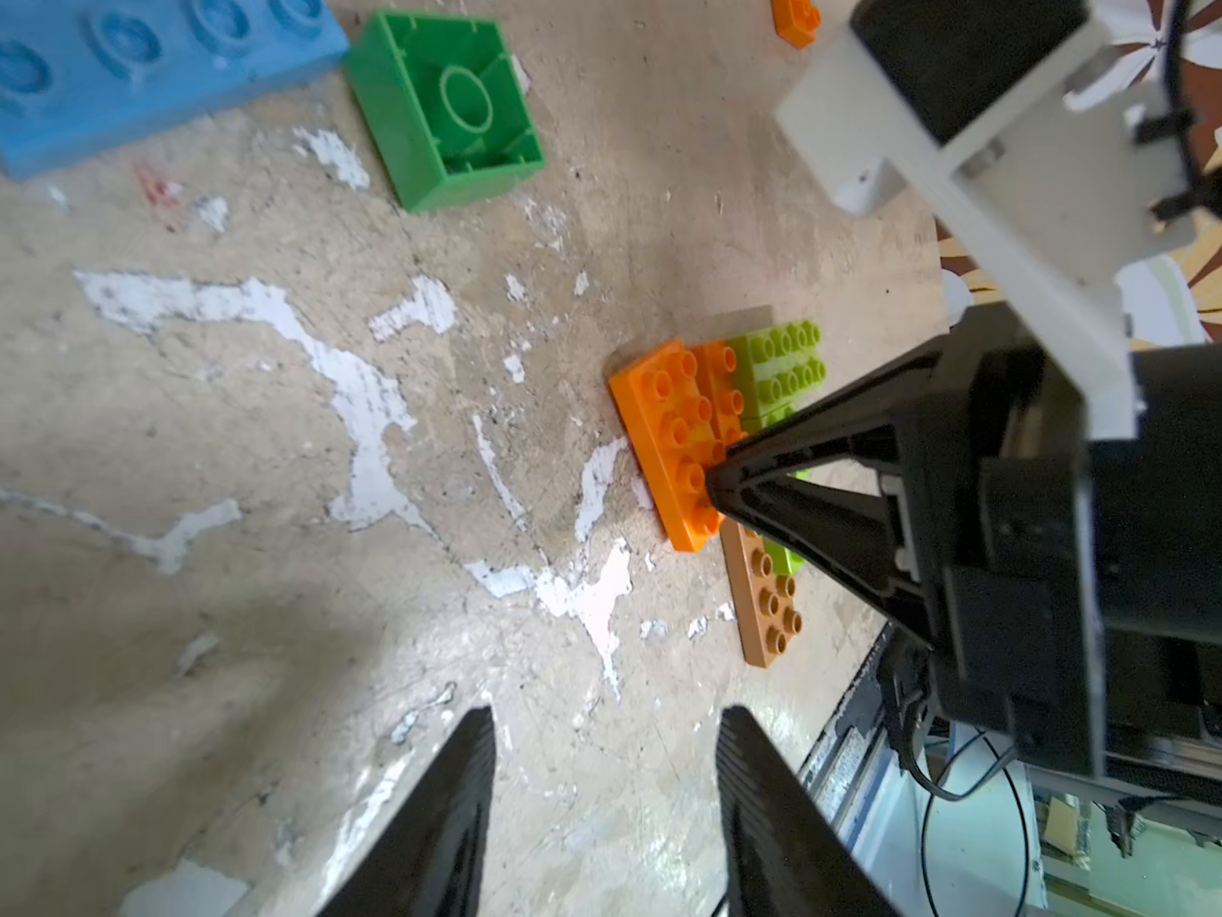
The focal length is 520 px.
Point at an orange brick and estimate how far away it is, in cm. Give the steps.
Position in the image: (668, 435)
Opposite edges: (647, 356), (714, 534)
Span in the image = √((714 - 647)² + (534 - 356)²) = 190 px
Actual span ≈ 6.4 cm
Distance from the camera = focal length · actual span / span in the image = 520 · 6.4 / 190 = 17.5 cm
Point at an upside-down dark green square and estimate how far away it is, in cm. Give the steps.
Position in the image: (451, 111)
Opposite edges: (369, 131), (518, 70)
Span in the image = √((518 - 369)² + (131 - 70)²) = 161 px
Actual span ≈ 3.8 cm
Distance from the camera = focal length · actual span / span in the image = 520 · 3.8 / 161 = 12.3 cm
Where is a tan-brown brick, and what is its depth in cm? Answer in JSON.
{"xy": [769, 621], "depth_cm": 22.1}
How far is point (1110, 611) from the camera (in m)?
0.11
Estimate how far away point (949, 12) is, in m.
0.09
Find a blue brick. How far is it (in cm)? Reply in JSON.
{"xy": [89, 62], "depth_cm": 8.2}
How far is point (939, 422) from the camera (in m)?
0.11
